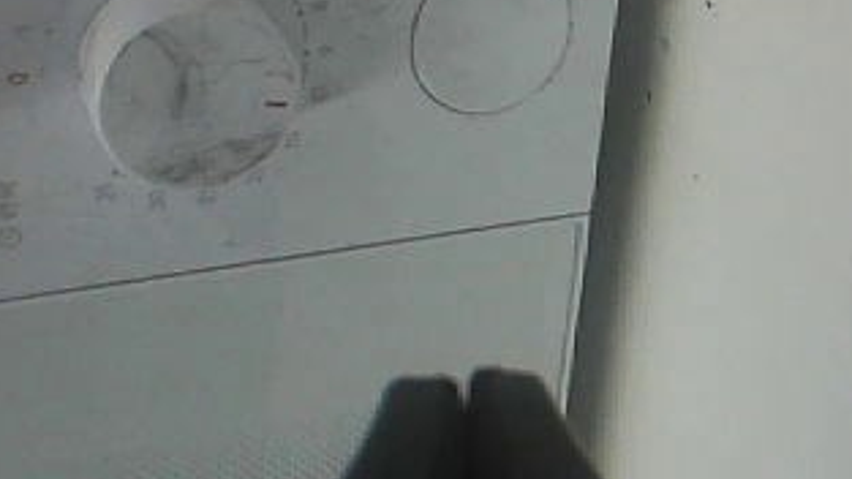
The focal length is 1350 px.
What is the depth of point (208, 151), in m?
0.243
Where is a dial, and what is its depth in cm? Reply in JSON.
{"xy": [189, 63], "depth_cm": 23.4}
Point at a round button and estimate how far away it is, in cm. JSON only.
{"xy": [496, 23], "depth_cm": 27.4}
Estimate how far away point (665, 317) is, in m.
0.314
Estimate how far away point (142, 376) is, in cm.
28.0
